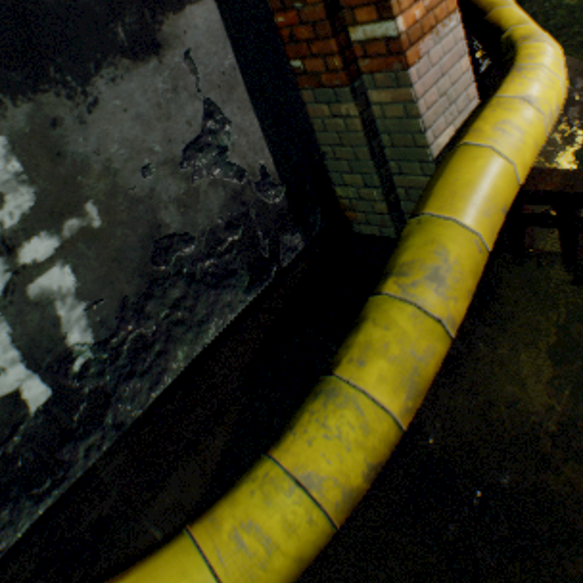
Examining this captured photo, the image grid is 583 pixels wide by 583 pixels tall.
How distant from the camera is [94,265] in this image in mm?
2723

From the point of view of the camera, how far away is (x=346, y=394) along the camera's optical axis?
9.02 feet

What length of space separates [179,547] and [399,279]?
1.44 m

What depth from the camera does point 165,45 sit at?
2.73 metres

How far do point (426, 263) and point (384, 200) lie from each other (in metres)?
0.79

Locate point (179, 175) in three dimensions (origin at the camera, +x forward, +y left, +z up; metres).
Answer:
(2.96, 0.56, 0.59)

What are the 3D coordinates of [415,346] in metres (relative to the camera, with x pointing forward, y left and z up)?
(2.82, -0.54, -0.21)

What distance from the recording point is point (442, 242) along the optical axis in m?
2.95

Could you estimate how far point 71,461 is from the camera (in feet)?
9.37

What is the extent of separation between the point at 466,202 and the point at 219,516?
70.3 inches

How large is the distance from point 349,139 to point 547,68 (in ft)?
4.67

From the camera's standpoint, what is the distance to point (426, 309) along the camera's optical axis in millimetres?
2863

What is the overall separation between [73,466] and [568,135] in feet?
13.6

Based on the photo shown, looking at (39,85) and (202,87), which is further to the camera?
(202,87)

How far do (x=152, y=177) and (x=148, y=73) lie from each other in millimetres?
488

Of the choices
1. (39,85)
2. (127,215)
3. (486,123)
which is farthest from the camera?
(486,123)

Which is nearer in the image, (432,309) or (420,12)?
(432,309)

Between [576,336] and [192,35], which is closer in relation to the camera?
[192,35]

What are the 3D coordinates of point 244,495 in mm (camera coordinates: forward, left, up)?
(2619, 193, -772)

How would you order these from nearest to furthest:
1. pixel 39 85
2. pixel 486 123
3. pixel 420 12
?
1. pixel 39 85
2. pixel 420 12
3. pixel 486 123

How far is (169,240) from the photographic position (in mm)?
3002

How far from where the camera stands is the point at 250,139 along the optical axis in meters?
3.27

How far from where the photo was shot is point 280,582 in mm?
2570
